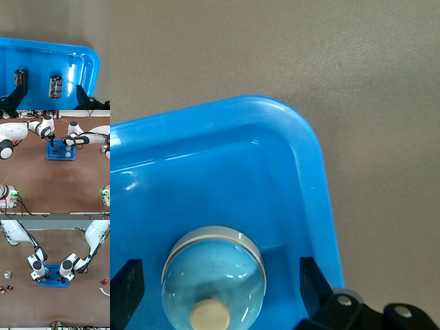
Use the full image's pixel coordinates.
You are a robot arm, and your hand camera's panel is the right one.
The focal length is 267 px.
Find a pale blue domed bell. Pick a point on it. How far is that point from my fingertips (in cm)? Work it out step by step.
Where the fingertips would meet: pixel (221, 262), depth ≈ 16.4 cm
Pale blue domed bell: pixel (214, 278), depth ≈ 13.9 cm
Ahead = object depth - fingertip depth = 13.9 - 16.4 = -2.5 cm
Right of the fingertips ≈ -0.2 cm
Down from the fingertips ≈ -0.1 cm
Total distance = √(ahead² + right² + down²) = √((-2.5)² + (-0.2)² + (-0.1)²) = 2.5 cm
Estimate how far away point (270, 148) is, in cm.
15.4
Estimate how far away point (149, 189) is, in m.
0.163
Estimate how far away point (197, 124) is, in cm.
12.6
